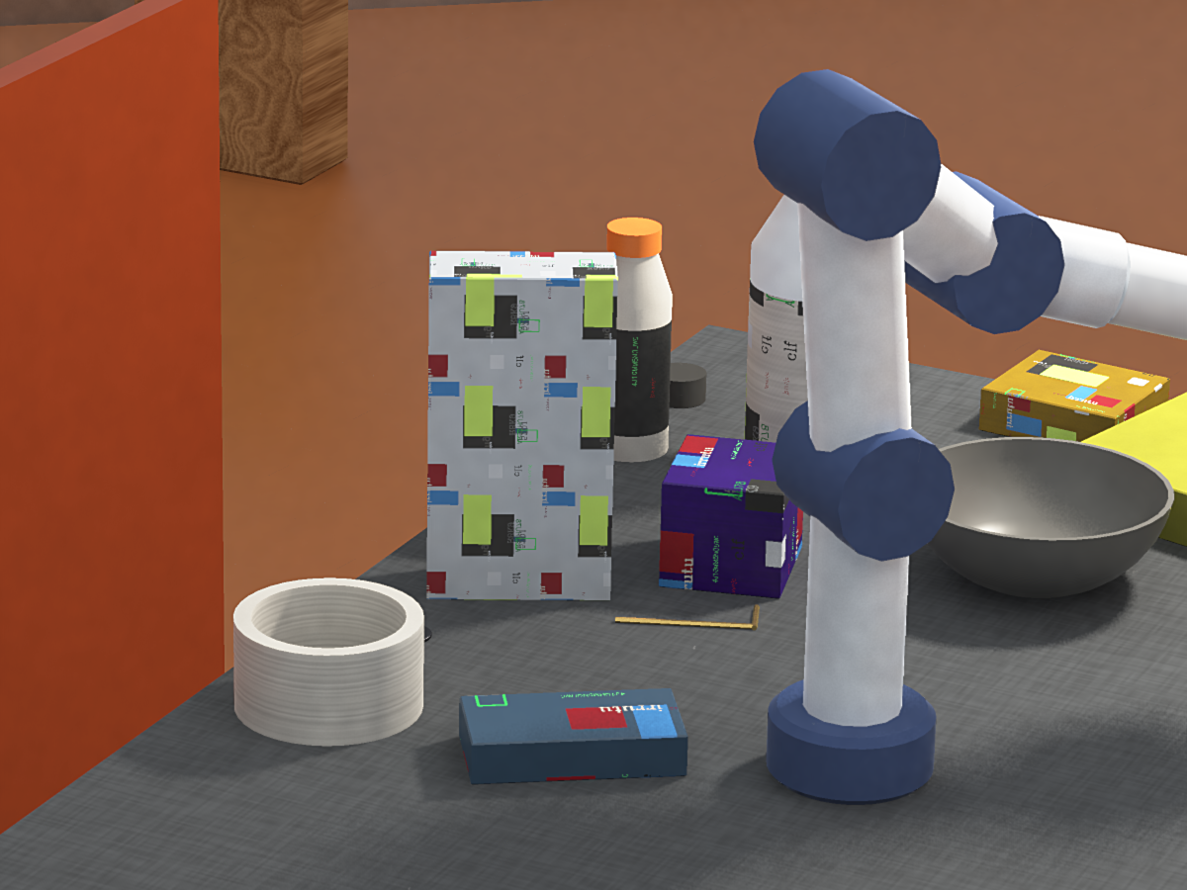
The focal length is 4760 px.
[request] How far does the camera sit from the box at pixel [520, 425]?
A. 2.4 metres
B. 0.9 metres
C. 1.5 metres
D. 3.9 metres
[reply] A
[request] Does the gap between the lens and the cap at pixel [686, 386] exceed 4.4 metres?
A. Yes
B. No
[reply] B
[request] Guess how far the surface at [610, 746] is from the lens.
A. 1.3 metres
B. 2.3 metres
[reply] B
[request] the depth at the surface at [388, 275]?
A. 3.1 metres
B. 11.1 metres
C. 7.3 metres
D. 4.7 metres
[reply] D
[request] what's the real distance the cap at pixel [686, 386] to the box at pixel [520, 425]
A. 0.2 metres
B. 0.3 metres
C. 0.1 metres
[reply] B
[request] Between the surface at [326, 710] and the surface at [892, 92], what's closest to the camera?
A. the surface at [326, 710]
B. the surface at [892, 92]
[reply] A
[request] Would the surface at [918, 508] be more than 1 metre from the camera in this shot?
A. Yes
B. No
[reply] A
